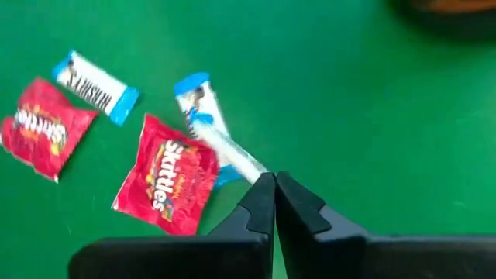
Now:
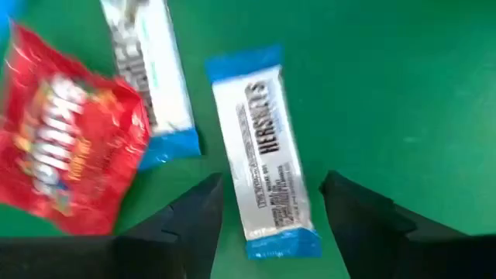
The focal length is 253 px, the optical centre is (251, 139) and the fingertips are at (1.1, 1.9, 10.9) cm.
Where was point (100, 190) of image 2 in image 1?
[190, 204]
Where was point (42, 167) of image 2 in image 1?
[158, 191]
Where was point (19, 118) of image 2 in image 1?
[146, 165]
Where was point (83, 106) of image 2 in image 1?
[182, 156]
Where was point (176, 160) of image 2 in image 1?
[232, 183]
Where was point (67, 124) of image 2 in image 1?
[173, 166]
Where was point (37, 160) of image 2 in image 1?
[156, 188]
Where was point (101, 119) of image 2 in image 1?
[192, 162]
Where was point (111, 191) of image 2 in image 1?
[196, 204]
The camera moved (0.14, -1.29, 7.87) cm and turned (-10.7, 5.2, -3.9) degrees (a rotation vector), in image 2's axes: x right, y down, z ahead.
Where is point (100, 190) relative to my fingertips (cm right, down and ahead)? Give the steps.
Same point in image 1: (190, 204)
Lens distortion: small
Without the rotation = (190, 204) rotated by (10.7, -5.2, 3.9) degrees = (164, 151)
Disparity in x = 164 - 100 = 64 px
Pixels from centre = 164 - 251 = -87 px
Depth = (focal length * move right - pixels from centre * move ahead) / disparity = (253 * 0.14 - (-87) * 7.87) / 64 = (35.42 - (-684.69)) / 64 = 720.11 / 64 = 11.3 cm
Right of the camera = (x - centre x) * depth / focal length = (100 - 251) * 11.3 / 253 = -6.7 cm
Down from the camera = (y - centre y) * depth / focal length = (190 - 139) * 11.3 / 253 = 2.3 cm
From the fingertips = (right, down, depth) - fingertips = (-6.7, 2.3, 11.3) - (1.1, 1.9, 10.9) = (-7.8, 0.4, 0.4) cm
Is that point where the fingertips would close? no
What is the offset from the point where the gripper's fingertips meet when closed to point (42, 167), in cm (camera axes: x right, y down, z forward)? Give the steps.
Same point in image 1: (158, 191)
Lens distortion: small
Without the rotation = (158, 191) rotated by (10.7, -5.2, 3.9) degrees = (131, 137)
Disparity in x = 131 - 42 = 89 px
Pixels from centre = 131 - 251 = -120 px
Depth = (focal length * move right - pixels from centre * move ahead) / disparity = (253 * 0.14 - (-120) * 7.87) / 89 = (35.42 - (-944.4)) / 89 = 979.82 / 89 = 11.0 cm
Right of the camera ≈ -9.3 cm
Down from the camera ≈ 1.2 cm
From the fingertips = (right, down, depth) - fingertips = (-9.3, 1.2, 11.0) - (1.1, 1.9, 10.9) = (-10.4, -0.7, 0.1) cm
Is that point where the fingertips would close? no
